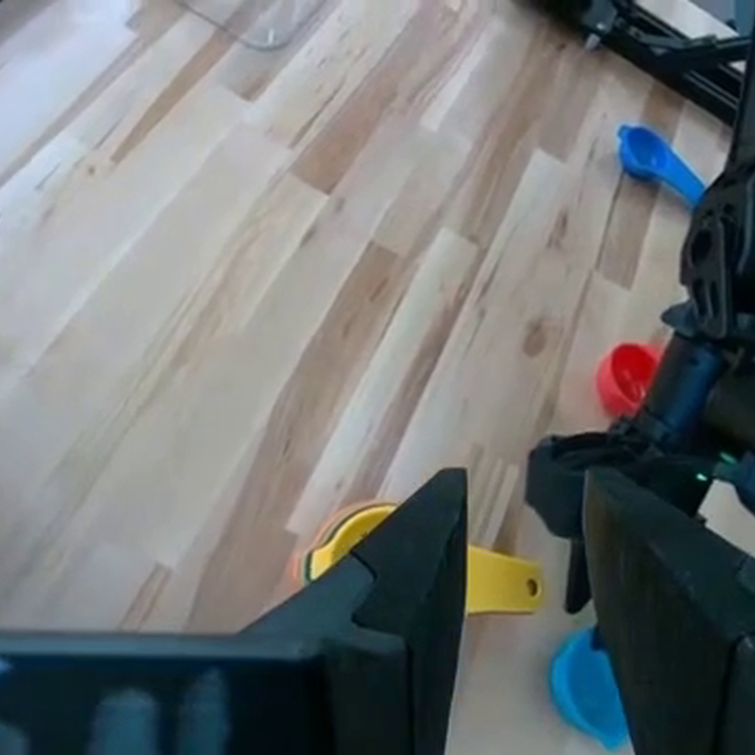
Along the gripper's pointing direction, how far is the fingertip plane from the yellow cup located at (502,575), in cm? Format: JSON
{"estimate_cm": 24.1}

